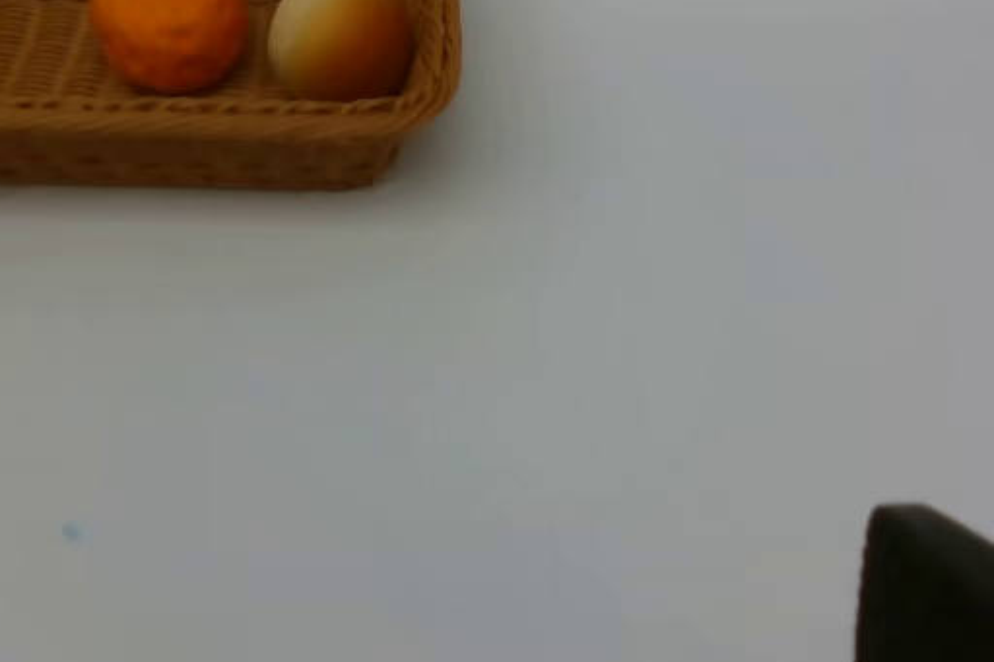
**Question:** How far does the arm still need to advance before the fingertips are even with the tan basket at [119, 154]?
**Answer:** 412 mm

**Question:** Looking down the gripper's axis, how far ahead of the tips is the apple-like fruit at [340, 30]?
**Answer:** 429 mm

**Question:** Tell me whether the apple-like fruit at [340, 30] is left or right of the end effector.
**Answer:** left

**Question:** Work out how far left or right the tan basket at [119, 154] is from the claw.
**Answer:** 116 mm left

